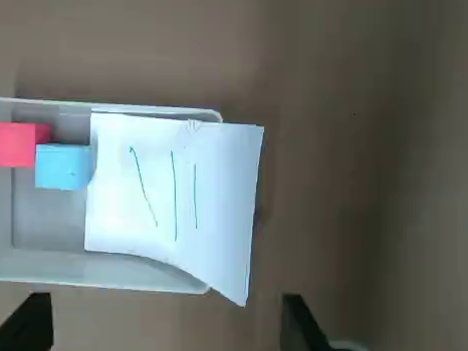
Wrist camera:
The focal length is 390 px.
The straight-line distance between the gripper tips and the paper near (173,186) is 17.5 in.
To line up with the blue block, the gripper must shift left.
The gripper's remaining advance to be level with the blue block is 15.1 in.
